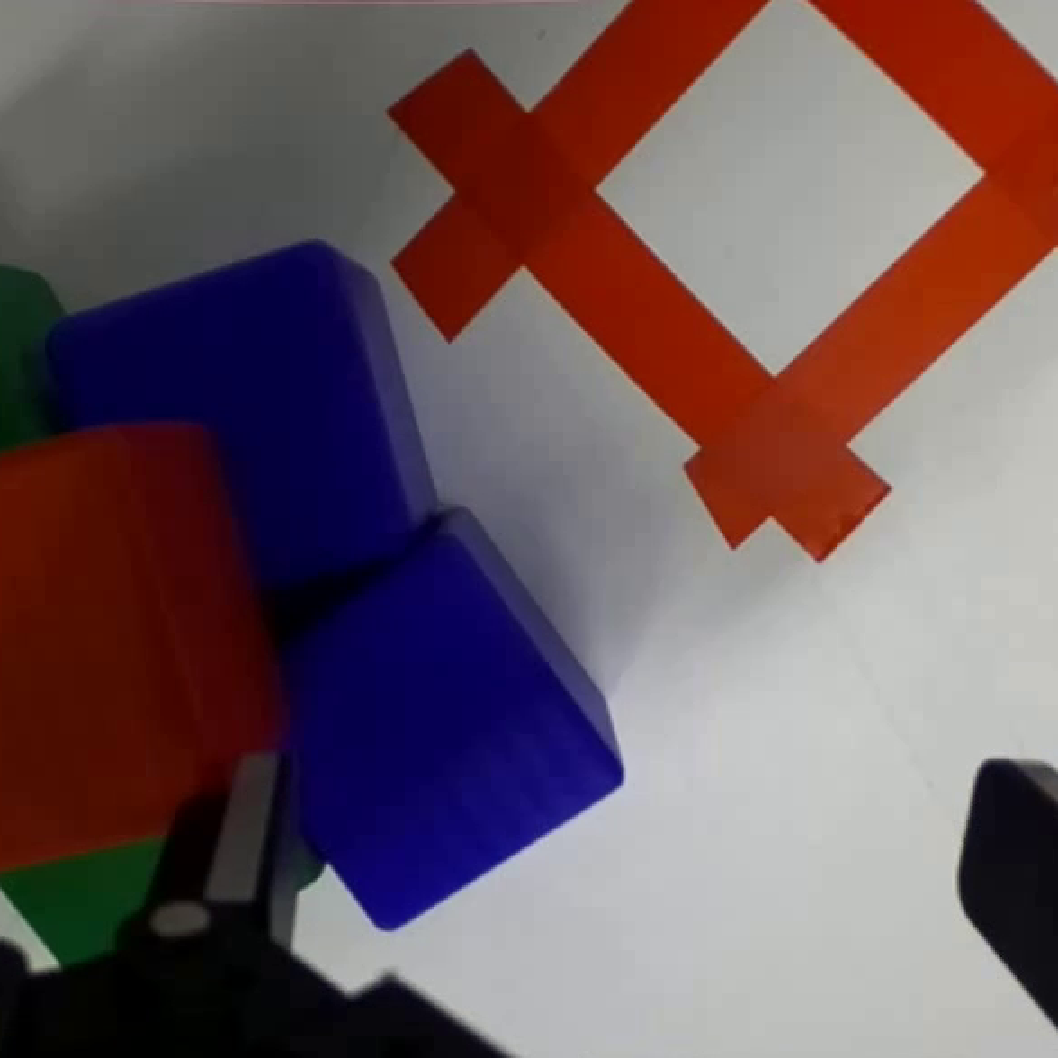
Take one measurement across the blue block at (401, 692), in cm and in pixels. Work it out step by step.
Actual span ≈ 4.9 cm
Endpoints: (339, 607), (516, 852)
Span in the image = √((516 − 339)² + (852 − 607)²) = 302 px
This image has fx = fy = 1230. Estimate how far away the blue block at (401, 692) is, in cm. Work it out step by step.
Distance = focal length × actual span / span in the image = 1230 × 4.9 / 302 = 20.0 cm
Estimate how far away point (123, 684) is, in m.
0.15
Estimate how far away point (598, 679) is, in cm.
24.2
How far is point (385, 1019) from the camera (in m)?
0.10
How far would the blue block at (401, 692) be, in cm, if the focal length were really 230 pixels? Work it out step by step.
Distance = focal length × actual span / span in the image = 230 × 4.9 / 302 = 3.7 cm
